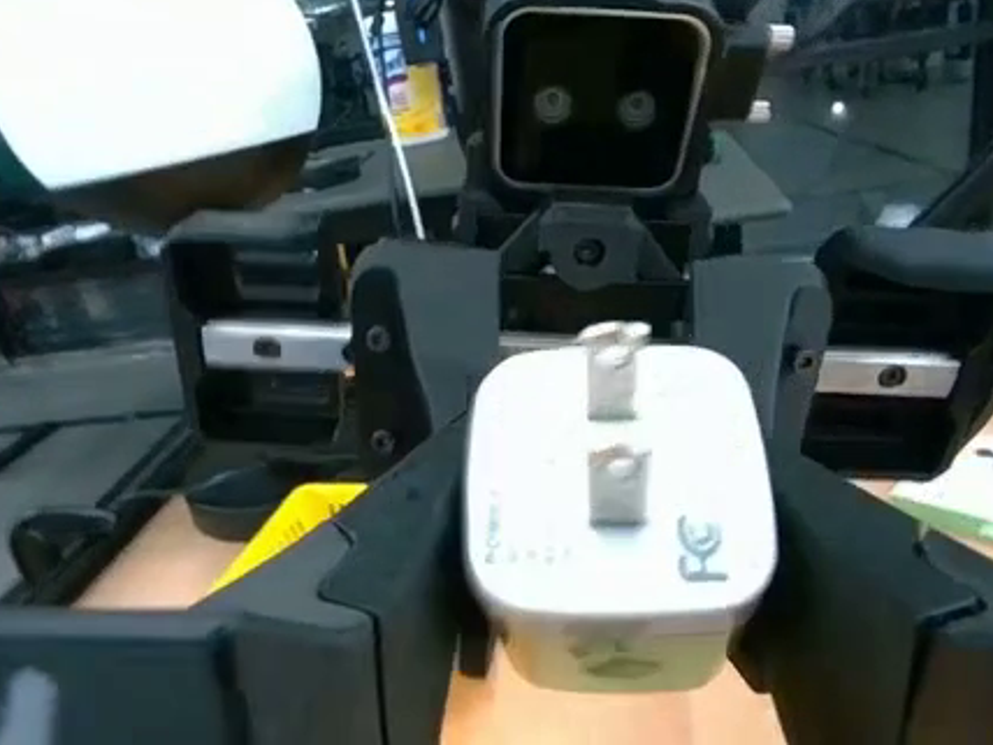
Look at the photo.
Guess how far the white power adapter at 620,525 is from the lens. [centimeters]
8.0 centimeters
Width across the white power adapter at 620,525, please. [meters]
0.033 meters
